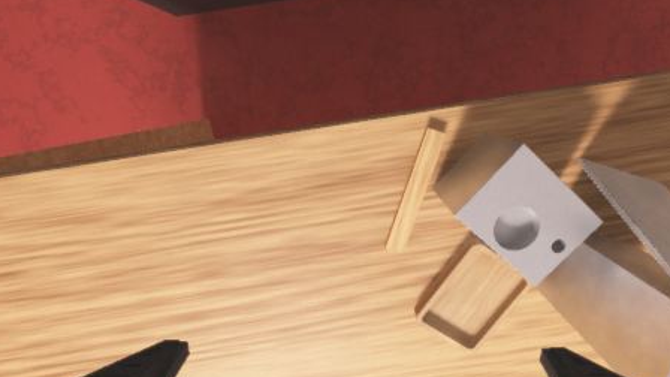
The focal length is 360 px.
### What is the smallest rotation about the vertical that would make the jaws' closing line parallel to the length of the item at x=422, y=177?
73 degrees.

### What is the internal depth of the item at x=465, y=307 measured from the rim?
10 millimeters.

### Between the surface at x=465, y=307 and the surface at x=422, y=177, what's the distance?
140 millimeters.

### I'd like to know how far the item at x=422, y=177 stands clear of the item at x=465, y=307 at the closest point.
46 millimeters.

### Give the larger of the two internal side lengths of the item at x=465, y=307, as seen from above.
88 millimeters.

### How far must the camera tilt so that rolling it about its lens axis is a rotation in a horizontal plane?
15 degrees.

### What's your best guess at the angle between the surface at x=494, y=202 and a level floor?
0 degrees.

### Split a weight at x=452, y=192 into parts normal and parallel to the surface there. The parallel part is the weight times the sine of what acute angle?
90 degrees.

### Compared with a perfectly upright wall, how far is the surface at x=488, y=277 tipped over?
90 degrees.

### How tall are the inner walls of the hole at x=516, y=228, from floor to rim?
13 millimeters.

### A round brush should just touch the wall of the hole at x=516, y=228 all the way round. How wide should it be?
34 millimeters.

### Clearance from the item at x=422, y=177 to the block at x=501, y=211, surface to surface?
7 millimeters.

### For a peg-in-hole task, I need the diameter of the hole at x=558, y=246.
11 millimeters.

